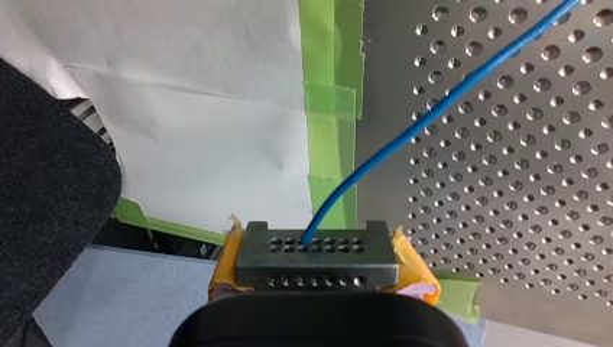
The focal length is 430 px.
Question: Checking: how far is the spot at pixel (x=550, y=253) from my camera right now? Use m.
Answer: 0.340 meters

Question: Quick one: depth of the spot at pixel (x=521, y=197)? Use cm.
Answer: 31.3 centimeters

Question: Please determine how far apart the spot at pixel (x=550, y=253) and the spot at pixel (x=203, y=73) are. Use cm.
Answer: 31.0 centimeters

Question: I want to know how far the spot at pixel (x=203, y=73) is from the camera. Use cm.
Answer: 35.5 centimeters

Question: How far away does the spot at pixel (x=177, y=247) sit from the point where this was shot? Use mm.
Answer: 586 millimeters

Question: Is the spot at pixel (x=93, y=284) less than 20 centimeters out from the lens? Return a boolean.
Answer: False

